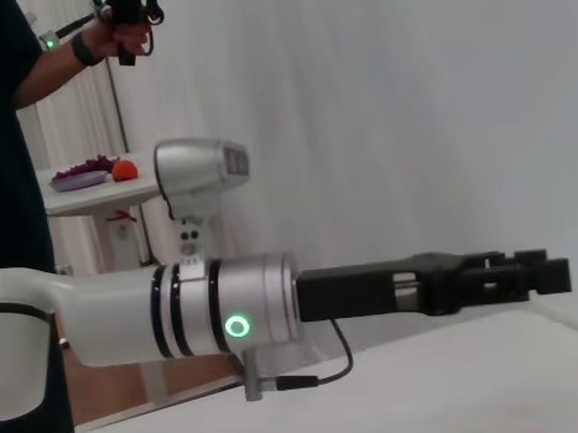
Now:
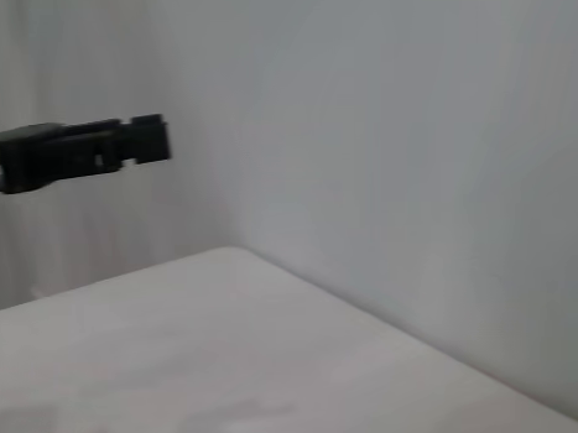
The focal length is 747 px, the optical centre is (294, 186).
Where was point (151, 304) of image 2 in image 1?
[445, 362]
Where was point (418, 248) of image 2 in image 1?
out of view
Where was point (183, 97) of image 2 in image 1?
[464, 158]
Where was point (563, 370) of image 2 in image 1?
out of view
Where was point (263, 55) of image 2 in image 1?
[550, 113]
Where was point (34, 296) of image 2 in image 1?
[314, 350]
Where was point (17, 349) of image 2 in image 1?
[327, 398]
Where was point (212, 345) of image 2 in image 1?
[513, 407]
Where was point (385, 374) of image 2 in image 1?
out of view
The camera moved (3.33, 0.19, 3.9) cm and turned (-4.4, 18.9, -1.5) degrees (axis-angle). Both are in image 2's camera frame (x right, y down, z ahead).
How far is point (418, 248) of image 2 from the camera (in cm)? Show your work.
Same point in image 1: out of view, so can't triangulate
Depth: about 64.4 cm
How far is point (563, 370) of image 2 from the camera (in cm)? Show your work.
Same point in image 1: out of view, so can't triangulate
Depth: about 55.3 cm
